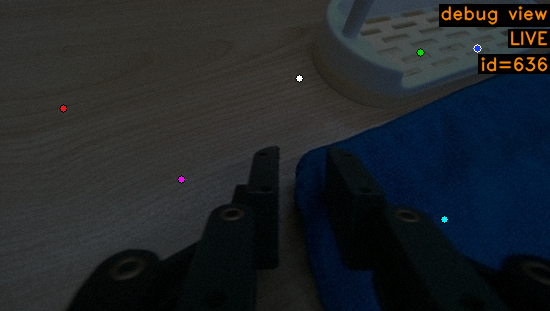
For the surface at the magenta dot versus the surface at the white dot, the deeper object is the surface at the white dot.
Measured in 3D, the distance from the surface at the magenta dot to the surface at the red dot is 59 mm.
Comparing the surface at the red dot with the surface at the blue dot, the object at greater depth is the surface at the blue dot.
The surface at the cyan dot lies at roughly 118 mm from the camera.
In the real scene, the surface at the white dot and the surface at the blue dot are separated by 118 mm, point to point.
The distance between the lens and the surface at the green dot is 163 mm.
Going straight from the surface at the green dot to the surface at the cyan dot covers 99 mm.
